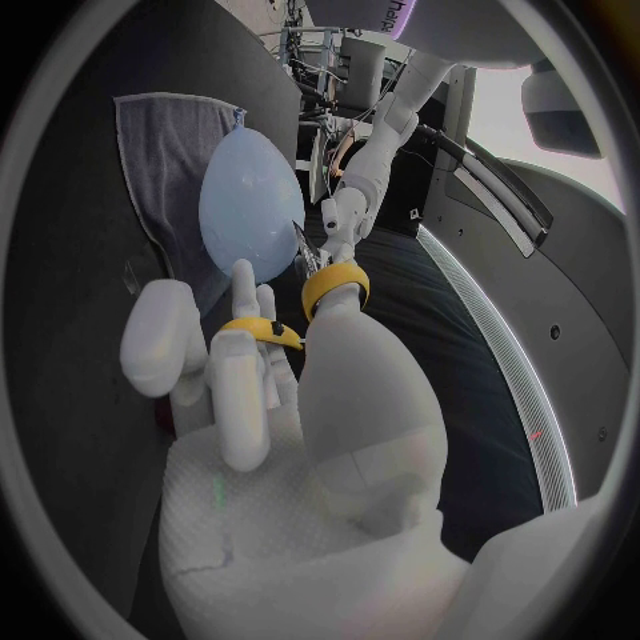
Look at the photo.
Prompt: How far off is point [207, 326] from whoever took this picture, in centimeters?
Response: 34.1 cm

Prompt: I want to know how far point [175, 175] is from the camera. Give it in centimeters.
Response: 17.4 cm

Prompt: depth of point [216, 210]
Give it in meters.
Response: 0.191 m

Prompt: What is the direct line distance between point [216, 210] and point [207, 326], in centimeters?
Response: 22.0 cm

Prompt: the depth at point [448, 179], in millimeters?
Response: 1817 mm

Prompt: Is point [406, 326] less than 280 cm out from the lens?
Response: yep

